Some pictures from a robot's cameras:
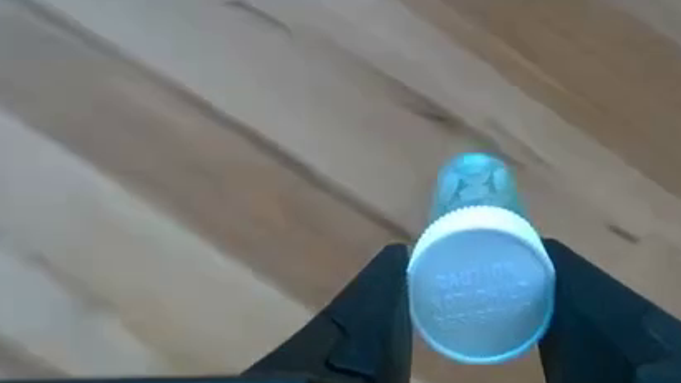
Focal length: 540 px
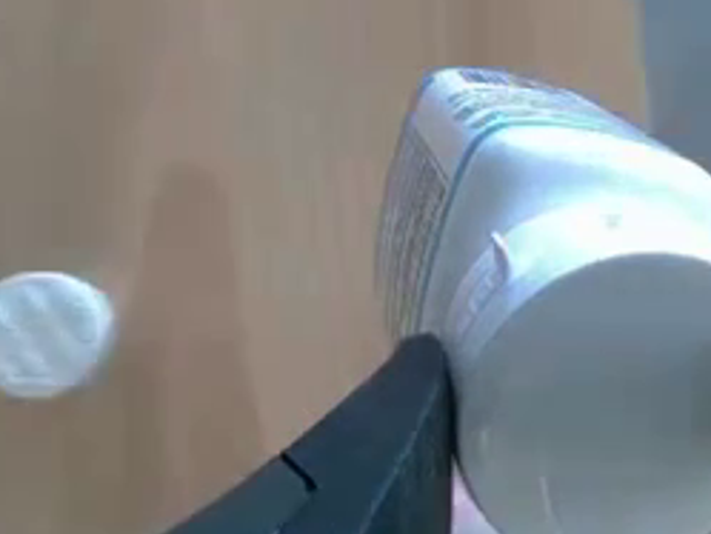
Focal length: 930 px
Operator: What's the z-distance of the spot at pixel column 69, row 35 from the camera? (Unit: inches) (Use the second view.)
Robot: Approx. 8.7 in
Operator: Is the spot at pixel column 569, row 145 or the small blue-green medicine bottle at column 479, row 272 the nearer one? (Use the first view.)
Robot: The small blue-green medicine bottle at column 479, row 272
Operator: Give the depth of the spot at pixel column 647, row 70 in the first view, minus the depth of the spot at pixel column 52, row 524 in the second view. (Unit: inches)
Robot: -3.3 in
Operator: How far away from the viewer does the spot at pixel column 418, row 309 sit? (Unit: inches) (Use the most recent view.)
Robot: Approx. 5.0 in
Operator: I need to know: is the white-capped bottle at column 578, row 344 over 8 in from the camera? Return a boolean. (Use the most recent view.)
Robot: False
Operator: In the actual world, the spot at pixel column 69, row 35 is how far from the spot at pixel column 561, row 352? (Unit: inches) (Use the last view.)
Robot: Approx. 6.5 in
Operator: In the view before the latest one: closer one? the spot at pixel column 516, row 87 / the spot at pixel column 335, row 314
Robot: The spot at pixel column 335, row 314
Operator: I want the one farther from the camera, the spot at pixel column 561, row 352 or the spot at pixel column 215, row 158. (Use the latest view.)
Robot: The spot at pixel column 215, row 158
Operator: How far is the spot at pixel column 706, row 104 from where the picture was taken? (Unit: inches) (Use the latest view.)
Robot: Approx. 54.8 in
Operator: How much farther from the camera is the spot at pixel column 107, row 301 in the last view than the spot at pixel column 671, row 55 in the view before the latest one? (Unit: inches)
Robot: 3.6 in
